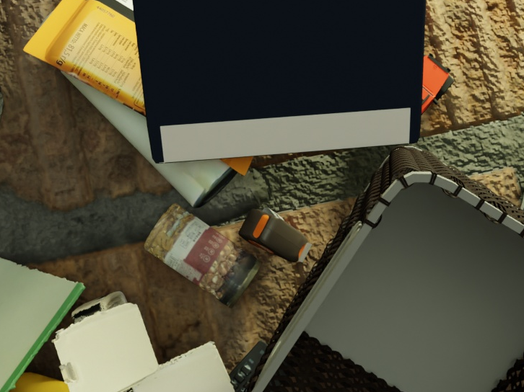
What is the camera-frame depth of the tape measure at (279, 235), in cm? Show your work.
Opposite edges: (245, 218), (308, 251)
Real size parallel to the image plane ≈ 7.1 cm
Apparent size = √((308 − 245)² + (251 − 218)²) = 71 px
Focal length ≈ 660 px
Distance from the camera = focal length × real size ÷ apparent size = 660 × 7.1 ÷ 71 = 66.0 cm
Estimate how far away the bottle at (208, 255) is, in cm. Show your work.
Opposite edges: (156, 222), (249, 284)
Real size parallel to the image plane ≈ 11.0 cm
Apparent size = √((249 − 156)² + (284 − 222)²) = 112 px
Distance from the camera = focal length × real size ÷ apparent size = 660 × 11.0 ÷ 112 = 64.8 cm
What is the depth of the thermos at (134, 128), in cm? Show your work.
Opposite edges: (67, 72), (202, 206)
Real size parallel to the image plane ≈ 18.8 cm
Apparent size = √((202 − 67)² + (206 − 72)²) = 190 px
Distance from the camera = focal length × real size ÷ apparent size = 660 × 18.8 ÷ 190 = 65.3 cm
